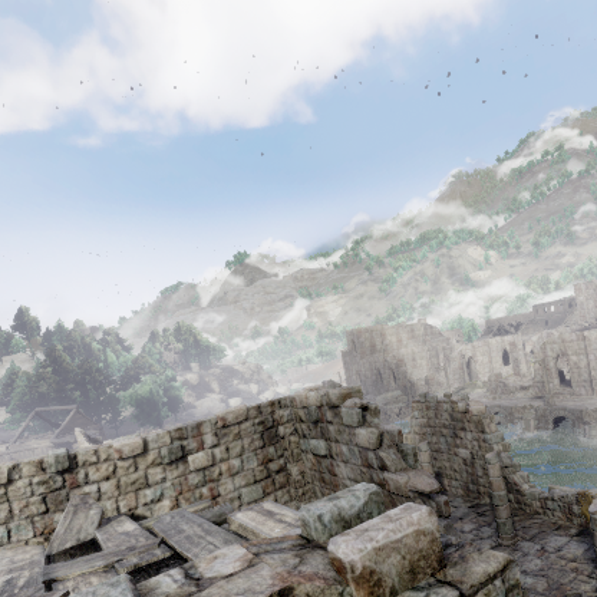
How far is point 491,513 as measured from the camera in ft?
57.5

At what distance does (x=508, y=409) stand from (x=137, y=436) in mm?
44270

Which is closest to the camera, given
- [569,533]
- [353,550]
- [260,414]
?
[353,550]

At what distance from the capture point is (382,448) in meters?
9.19

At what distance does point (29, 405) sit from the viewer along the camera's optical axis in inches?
2721

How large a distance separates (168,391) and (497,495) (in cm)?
6040

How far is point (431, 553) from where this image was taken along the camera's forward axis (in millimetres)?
2310

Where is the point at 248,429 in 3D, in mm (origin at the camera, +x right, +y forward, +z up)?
(-1277, 12050, -3580)

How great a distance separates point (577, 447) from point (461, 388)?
31402 mm

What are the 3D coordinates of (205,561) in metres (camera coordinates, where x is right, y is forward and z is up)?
(-0.51, 2.43, -1.47)

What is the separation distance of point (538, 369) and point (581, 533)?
126 ft

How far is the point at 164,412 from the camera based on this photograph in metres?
65.3

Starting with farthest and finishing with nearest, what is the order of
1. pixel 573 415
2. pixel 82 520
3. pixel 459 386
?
pixel 459 386 → pixel 573 415 → pixel 82 520

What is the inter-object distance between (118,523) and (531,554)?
43.2 feet

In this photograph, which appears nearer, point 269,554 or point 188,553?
point 269,554

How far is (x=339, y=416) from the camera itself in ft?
33.9

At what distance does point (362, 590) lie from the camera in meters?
2.10

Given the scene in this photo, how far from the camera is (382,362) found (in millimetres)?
76366

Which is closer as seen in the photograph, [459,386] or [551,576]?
[551,576]

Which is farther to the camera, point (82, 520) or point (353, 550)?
point (82, 520)

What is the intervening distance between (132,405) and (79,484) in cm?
5959

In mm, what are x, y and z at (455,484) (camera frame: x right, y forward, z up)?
(7504, 20233, -8938)

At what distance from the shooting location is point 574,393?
147ft
